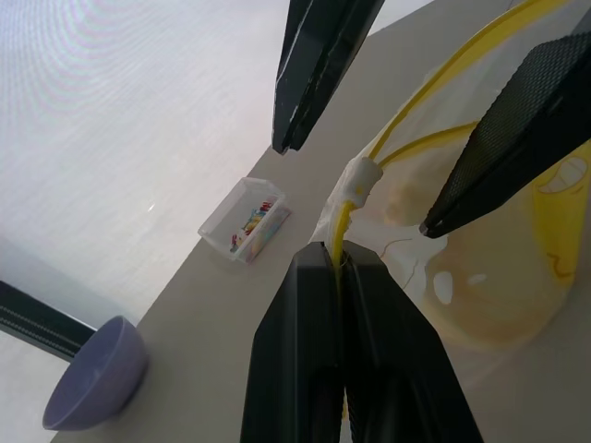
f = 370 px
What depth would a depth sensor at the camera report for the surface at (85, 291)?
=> 801 mm.
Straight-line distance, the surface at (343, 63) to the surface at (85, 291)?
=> 878 mm.
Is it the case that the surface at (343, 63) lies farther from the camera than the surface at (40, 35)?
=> No.
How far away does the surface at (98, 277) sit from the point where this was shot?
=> 807 mm.
